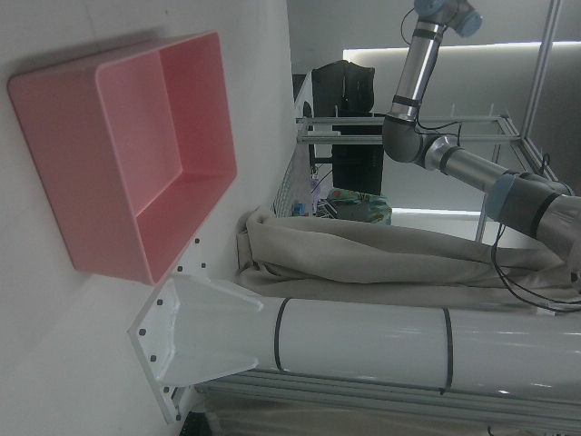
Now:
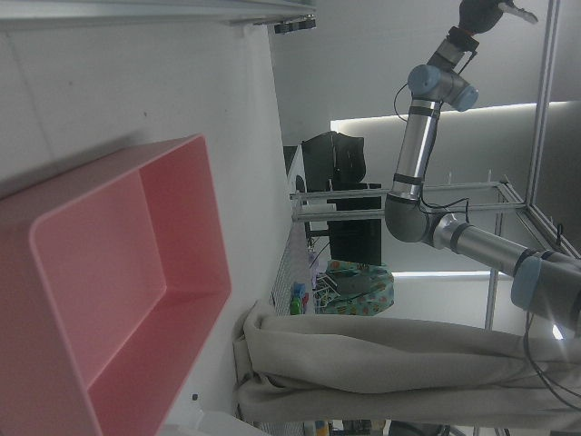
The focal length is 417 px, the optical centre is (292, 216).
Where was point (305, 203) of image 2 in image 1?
[311, 128]
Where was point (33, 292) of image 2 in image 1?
[96, 121]
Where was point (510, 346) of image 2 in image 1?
[479, 253]
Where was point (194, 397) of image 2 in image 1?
[203, 265]
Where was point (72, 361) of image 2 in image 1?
[122, 178]
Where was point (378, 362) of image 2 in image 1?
[361, 257]
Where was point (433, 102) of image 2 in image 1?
[437, 25]
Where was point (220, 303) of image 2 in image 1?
[227, 183]
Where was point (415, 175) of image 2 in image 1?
[413, 97]
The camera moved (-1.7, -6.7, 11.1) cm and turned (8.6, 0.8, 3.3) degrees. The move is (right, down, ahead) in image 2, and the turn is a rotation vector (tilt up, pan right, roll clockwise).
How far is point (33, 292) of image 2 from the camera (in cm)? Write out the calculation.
In image 1: (96, 121)
Lens distortion: small
Without the rotation = (96, 121) rotated by (-8.6, -0.8, -3.3) degrees = (90, 196)
Disparity in y = 196 − 292 = -96 px
Pixels from centre = 196 − 216 = -20 px
Depth = (focal length × move down − pixels from centre × move ahead) ÷ disparity = (417 × (-6.7) − (-20) × 11.1) ÷ (-96) = (-2793.9 − (-222)) ÷ (-96) = -2571.9 ÷ (-96) = 26.8 cm
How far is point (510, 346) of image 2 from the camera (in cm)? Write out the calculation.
In image 1: (479, 253)
Lens distortion: small
Without the rotation = (479, 253) rotated by (-8.6, -0.8, -3.3) degrees = (480, 306)
Disparity in y = 306 − 346 = -40 px
Pixels from centre = 306 − 216 = 90 px
Depth = (focal length × move down − pixels from centre × move ahead) ÷ disparity = (417 × (-6.7) − 90 × 11.1) ÷ (-40) = (-2793.9 − 999) ÷ (-40) = -3792.9 ÷ (-40) = 94.8 cm
